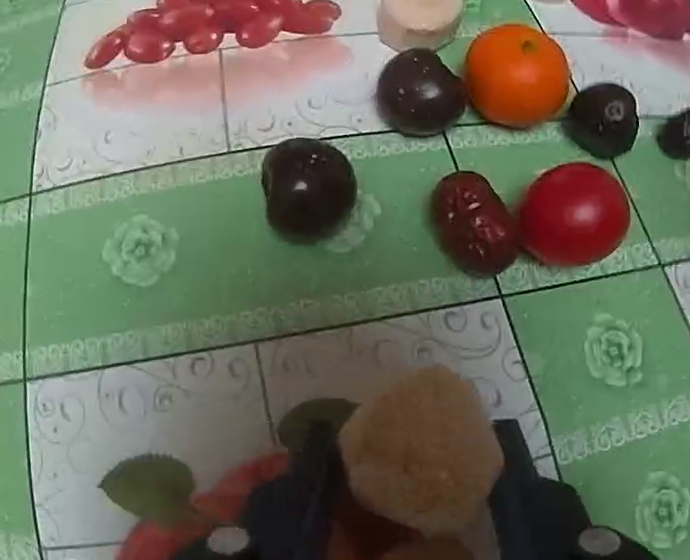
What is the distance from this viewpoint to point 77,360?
0.133 m

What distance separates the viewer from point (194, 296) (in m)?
0.142

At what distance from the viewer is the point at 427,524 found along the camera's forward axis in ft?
0.302

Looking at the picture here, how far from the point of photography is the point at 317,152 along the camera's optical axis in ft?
0.452

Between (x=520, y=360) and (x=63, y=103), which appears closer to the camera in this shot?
(x=520, y=360)

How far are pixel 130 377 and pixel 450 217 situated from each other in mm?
92

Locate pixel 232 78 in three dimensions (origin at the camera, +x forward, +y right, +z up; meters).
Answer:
(0.173, -0.039, 0.067)

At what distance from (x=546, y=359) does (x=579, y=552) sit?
75mm

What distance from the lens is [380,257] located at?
0.149m

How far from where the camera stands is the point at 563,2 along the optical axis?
20.4cm

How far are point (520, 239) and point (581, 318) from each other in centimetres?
3.0

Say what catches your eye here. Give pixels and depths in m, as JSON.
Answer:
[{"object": "rough tan fruit", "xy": [421, 448], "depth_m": 0.096}]

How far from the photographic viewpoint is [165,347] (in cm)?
13.6

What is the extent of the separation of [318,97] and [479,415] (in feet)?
0.379

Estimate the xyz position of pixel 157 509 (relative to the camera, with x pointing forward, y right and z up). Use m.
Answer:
(0.119, -0.046, -0.054)

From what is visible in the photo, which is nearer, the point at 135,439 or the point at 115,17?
the point at 135,439

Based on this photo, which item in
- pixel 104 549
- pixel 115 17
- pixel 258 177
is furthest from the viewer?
pixel 115 17

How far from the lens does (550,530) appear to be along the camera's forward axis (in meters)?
0.076
